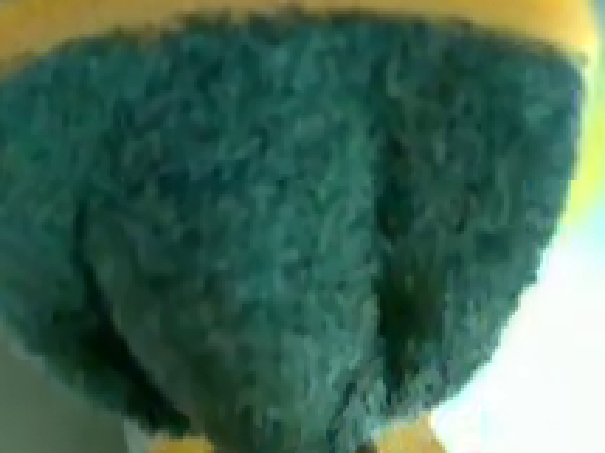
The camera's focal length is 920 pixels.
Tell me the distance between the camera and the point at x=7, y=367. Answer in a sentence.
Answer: I'd say 18.9 centimetres.
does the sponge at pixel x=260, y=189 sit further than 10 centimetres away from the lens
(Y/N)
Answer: N.
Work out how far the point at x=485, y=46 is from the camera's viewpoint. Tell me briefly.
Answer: Roughly 7.1 centimetres from the viewpoint.
